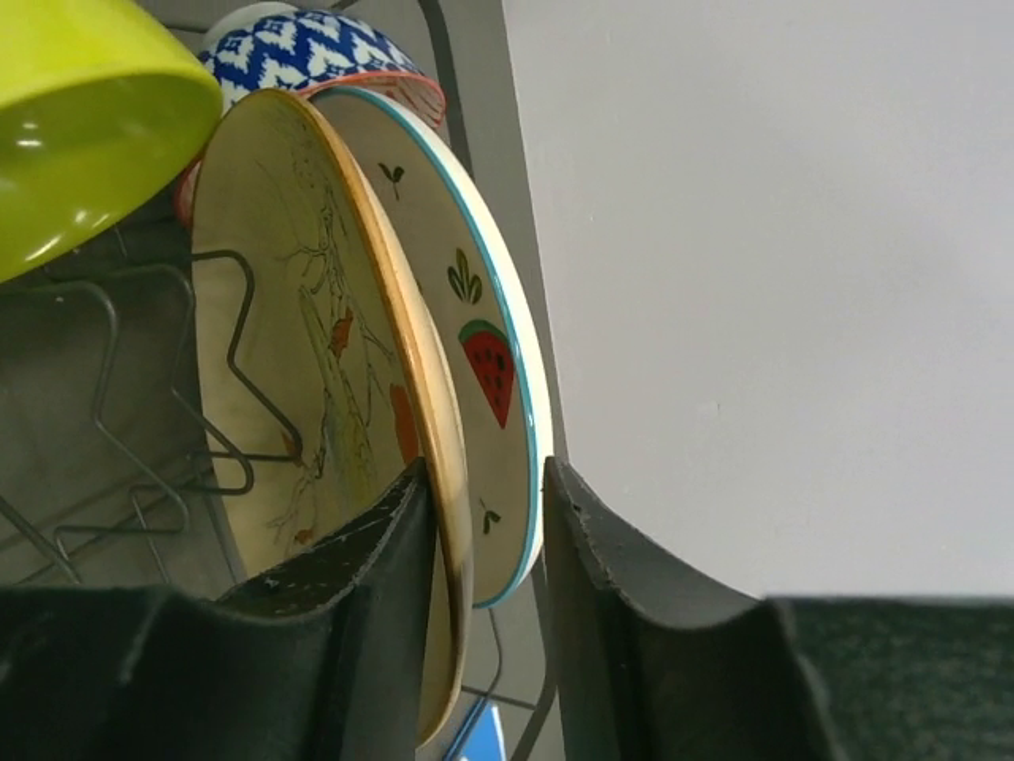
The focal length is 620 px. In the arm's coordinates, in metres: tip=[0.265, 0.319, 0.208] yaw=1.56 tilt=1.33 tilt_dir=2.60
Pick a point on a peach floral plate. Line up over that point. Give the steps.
Peach floral plate: at (339, 344)
Going straight down, the gripper lands at: (28, 462)
Gap right in the picture ≈ 0.001 m
Gap up in the picture ≈ 0.034 m
Picture right, in the arm's axes = (cos(yaw), sin(yaw)) = (cos(1.56), sin(1.56)) = (0.011, 1.000)
Picture up, in the arm's axes = (-sin(yaw), cos(yaw)) = (-1.000, 0.011)
Move = gap right × picture right + gap up × picture up = 0.001 × (0.011, 1.000) + 0.034 × (-1.000, 0.011) = (-0.034, 0.001) m
New position = tip + move = (0.265, 0.319) + (-0.034, 0.001) = (0.231, 0.320) m
Distance to move = √((-0.034)² + 0.001²) = 0.034 m
Lined up to begin with (within 0.02 m)? 0.034 ≥ 0.02, so no
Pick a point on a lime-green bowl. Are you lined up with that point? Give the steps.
Lime-green bowl: at (111, 103)
Going straight down, the gripper lands at: (28, 462)
Gap right in the picture ≈ -0.031 m, after correcting for the viewing angle (in raw pixels, the point is right of the landing spot)
Gap up in the picture ≈ 0.104 m
Picture right, in the arm's axes = (cos(yaw), sin(yaw)) = (cos(1.56), sin(1.56)) = (0.011, 1.000)
Picture up, in the arm's axes = (-sin(yaw), cos(yaw)) = (-1.000, 0.011)
Move = gap right × picture right + gap up × picture up = -0.031 × (0.011, 1.000) + 0.104 × (-1.000, 0.011) = (-0.104, -0.030) m
New position = tip + move = (0.265, 0.319) + (-0.104, -0.030) = (0.161, 0.289) m
Distance to move = √((-0.104)² + (-0.030)²) = 0.108 m
Lined up (within 0.02 m)? 0.108 ≥ 0.02, so no
